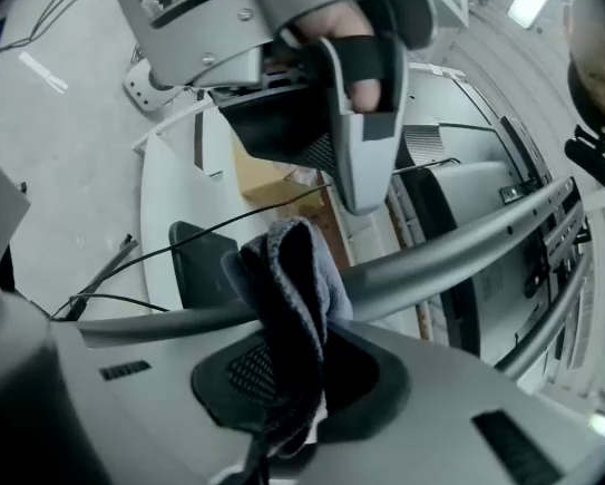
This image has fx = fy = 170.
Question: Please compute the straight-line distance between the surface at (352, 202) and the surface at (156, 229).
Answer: 32.7 inches.

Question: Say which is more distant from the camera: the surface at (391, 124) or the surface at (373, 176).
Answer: The surface at (373, 176).

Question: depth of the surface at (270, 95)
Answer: 3.0 inches.

